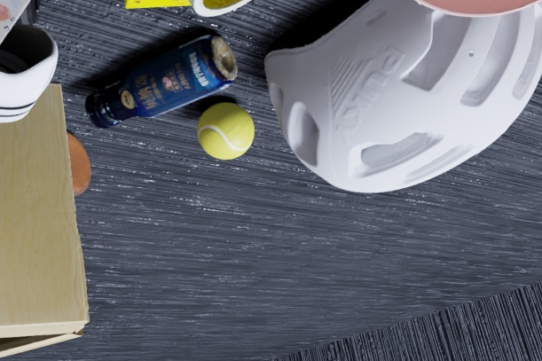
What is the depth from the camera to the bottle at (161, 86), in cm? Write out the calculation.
Edges: (90, 120), (233, 53)
True size across the view ≈ 15.8 cm
Size in pixels = √((233 − 90)² + (120 − 53)²) = 158 px
Focal length ≈ 810 px
Distance = focal length × true size / size in pixels = 810 × 15.8 / 158 = 81.0 cm
